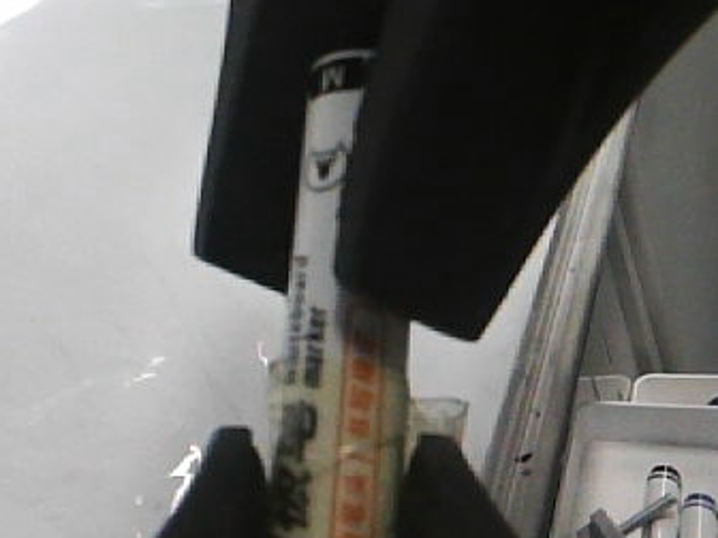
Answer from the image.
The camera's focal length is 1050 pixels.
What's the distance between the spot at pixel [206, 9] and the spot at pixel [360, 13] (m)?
0.237 meters

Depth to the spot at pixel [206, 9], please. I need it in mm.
363 millimeters

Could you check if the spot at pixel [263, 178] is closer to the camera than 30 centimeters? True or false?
true

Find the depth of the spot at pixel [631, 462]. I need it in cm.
52.7 centimeters

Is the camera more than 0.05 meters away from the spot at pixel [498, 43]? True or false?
true

